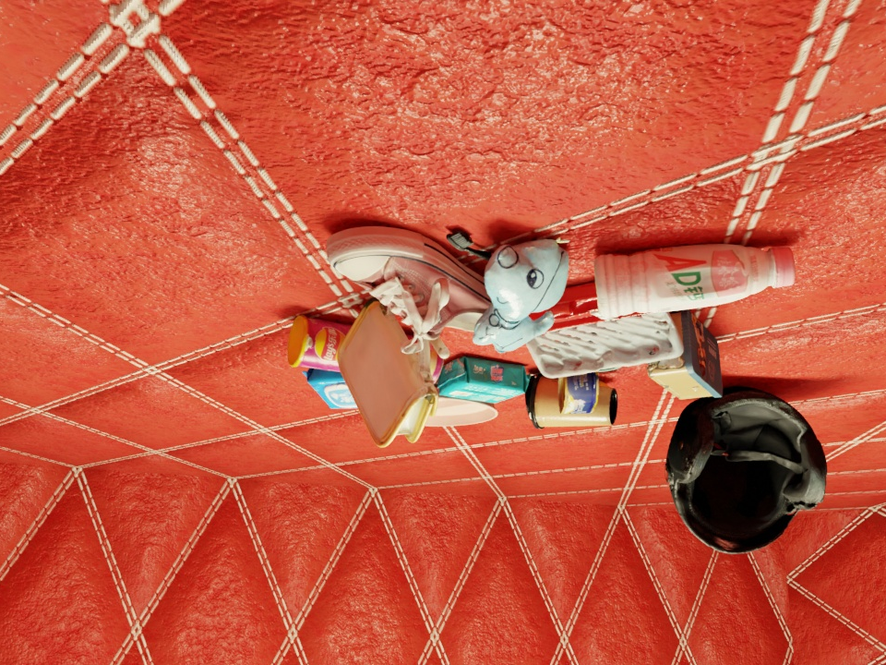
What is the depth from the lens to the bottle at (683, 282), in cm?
88.3
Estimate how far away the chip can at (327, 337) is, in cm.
118.7
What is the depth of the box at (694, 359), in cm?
113.7
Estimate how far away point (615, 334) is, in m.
1.024
